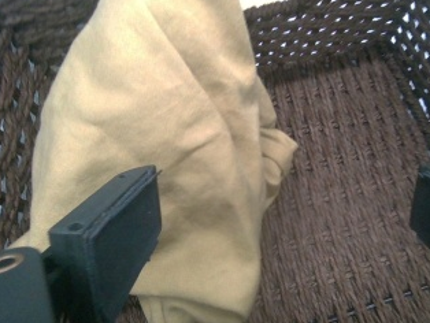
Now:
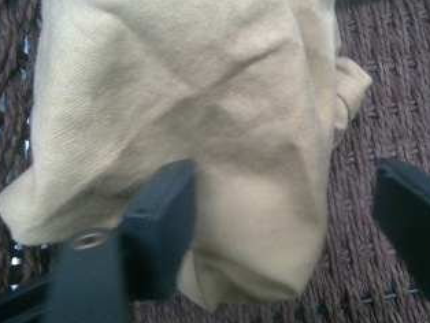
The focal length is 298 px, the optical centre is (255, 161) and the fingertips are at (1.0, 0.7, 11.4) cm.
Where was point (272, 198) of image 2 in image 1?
[219, 246]
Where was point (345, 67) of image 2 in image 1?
[276, 137]
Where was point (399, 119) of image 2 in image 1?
[329, 170]
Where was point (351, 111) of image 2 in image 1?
[283, 170]
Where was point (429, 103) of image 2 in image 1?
[351, 156]
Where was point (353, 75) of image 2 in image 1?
[282, 143]
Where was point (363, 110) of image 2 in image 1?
[300, 165]
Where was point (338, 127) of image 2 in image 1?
[274, 184]
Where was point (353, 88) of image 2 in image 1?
[282, 152]
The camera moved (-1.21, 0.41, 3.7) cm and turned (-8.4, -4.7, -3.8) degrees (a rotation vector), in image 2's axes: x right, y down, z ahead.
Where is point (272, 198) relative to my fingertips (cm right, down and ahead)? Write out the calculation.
Match in image 1: (219, 246)
Lens distortion: small
Corrected for the turn = (219, 246) rotated by (8.4, 4.7, 3.8) degrees = (240, 198)
Disparity in x = 240 − 272 = -32 px
Pixels from centre = 240 − 255 = -15 px
Depth = (focal length × move right − pixels from centre × move ahead) / disparity = (298 × (-1.21) − (-15) × 3.7) / (-32) = (-360.58 − (-55.5)) / (-32) = -305.08 / (-32) = 9.5 cm
Right of the camera = (x − centre x) × depth / focal length = (272 − 255) × 9.5 / 298 = 0.5 cm
Down from the camera = (y − centre y) × depth / focal length = (198 − 161) × 9.5 / 298 = 1.2 cm
From the fingertips = (right, down, depth) − fingertips = (0.5, 1.2, 9.5) − (1.0, 0.7, 11.4) = (-0.5, 0.5, -1.9) cm
Between the fingers? yes
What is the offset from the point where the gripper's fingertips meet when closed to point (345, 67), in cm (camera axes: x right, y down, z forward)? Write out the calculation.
Match in image 1: (276, 137)
Lens distortion: small
Corrected for the turn = (276, 137) rotated by (8.4, 4.7, 3.8) degrees = (305, 94)
Disparity in x = 305 − 345 = -40 px
Pixels from centre = 305 − 255 = 50 px
Depth = (focal length × move right − pixels from centre × move ahead) / disparity = (298 × (-1.21) − 50 × 3.7) / (-40) = (-360.58 − 185) / (-40) = -545.58 / (-40) = 13.6 cm
Right of the camera = (x − centre x) × depth / focal length = (345 − 255) × 13.6 / 298 = 4.1 cm
Down from the camera = (y − centre y) × depth / focal length = (67 − 161) × 13.6 / 298 = -4.3 cm
From the fingertips = (right, down, depth) − fingertips = (4.1, -4.3, 13.6) − (1.0, 0.7, 11.4) = (3.1, -5.0, 2.2) cm
Between the fingers? no
